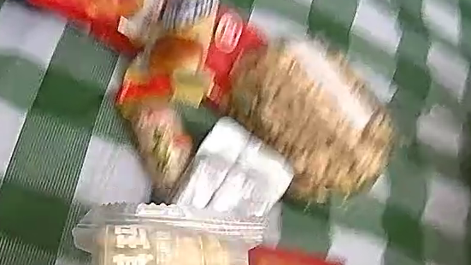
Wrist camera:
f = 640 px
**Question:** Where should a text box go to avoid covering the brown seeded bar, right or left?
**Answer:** left

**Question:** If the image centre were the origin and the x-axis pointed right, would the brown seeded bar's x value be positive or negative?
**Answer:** positive

